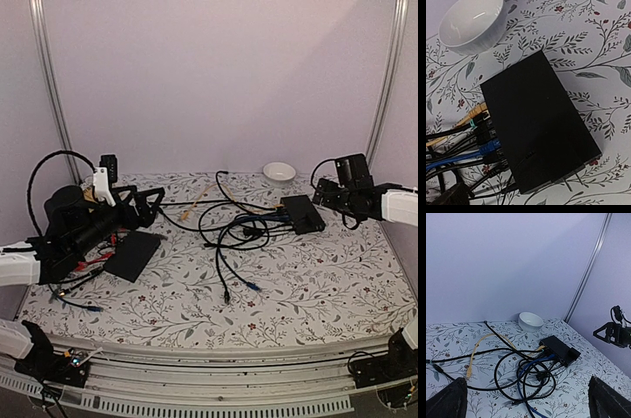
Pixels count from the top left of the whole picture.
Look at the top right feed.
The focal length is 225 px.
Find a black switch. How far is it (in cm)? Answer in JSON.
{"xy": [537, 120], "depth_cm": 25.6}
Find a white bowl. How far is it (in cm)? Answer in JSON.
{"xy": [473, 19], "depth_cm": 35.8}
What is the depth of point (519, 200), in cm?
24.1
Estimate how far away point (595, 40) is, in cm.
32.2
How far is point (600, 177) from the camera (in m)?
0.236
